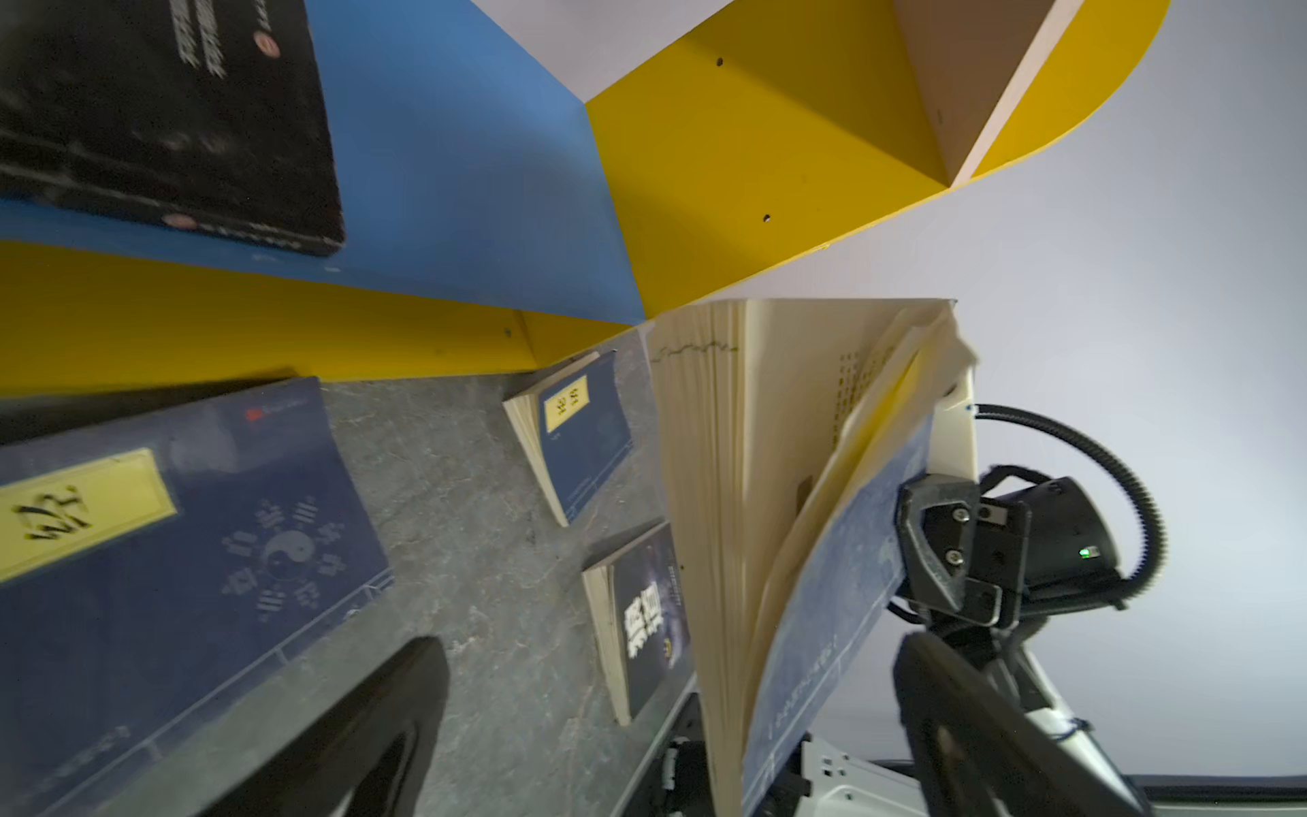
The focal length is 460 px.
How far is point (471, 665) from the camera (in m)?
0.333
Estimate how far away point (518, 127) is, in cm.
31.3
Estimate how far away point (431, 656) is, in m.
0.090
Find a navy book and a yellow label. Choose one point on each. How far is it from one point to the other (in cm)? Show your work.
Navy book: pixel (192, 551), depth ≈ 21.3 cm
Yellow label: pixel (569, 401), depth ≈ 49.1 cm
Difference across the image ≈ 13.7 cm
Depth difference = 49.1 - 21.3 = 27.8 cm
Straight-line distance = √(difference across the image² + depth difference²) = √(13.7² + 27.8²) = 31.0 cm
